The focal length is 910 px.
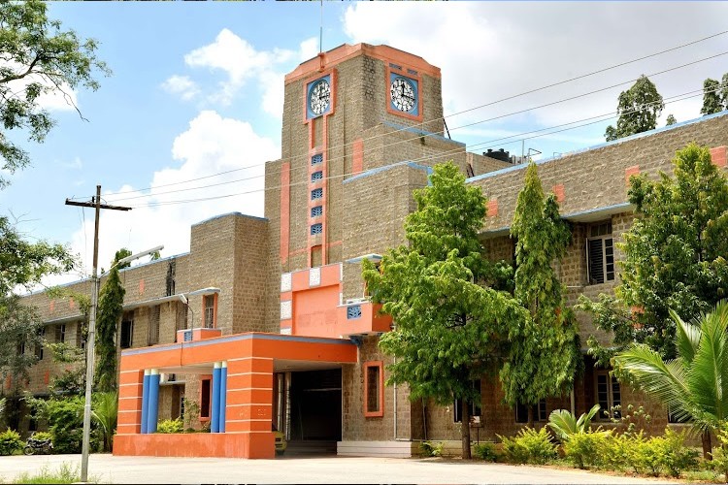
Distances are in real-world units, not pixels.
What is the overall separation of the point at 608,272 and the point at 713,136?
177 inches

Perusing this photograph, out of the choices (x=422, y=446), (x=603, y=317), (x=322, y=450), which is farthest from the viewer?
(x=322, y=450)

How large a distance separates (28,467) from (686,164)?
20461 mm

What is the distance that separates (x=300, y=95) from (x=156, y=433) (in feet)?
48.0

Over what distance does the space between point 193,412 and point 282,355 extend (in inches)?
379

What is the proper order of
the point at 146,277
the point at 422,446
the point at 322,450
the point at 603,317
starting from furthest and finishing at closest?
the point at 146,277 → the point at 322,450 → the point at 422,446 → the point at 603,317

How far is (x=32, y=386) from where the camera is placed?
1955 inches

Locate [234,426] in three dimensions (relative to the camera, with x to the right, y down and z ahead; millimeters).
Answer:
(-3859, 5478, 27062)

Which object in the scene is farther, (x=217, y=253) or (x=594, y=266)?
(x=217, y=253)

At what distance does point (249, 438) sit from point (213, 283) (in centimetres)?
1217

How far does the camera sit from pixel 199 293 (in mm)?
37625

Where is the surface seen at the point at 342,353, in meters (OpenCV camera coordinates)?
(-0.71, 3.62, 29.61)

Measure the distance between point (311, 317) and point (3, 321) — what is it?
20444 millimetres

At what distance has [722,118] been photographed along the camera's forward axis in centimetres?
2200

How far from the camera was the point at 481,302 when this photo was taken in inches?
910

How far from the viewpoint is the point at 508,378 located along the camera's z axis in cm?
2342

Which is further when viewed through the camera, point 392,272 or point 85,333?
point 85,333

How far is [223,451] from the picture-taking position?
27.2 metres

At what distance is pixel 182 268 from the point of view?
40750 mm

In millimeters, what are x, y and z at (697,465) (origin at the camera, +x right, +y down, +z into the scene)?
(7012, 4685, 19109)

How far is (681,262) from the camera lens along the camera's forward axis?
787 inches

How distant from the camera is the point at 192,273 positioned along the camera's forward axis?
128ft

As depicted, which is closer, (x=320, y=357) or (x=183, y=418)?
(x=320, y=357)
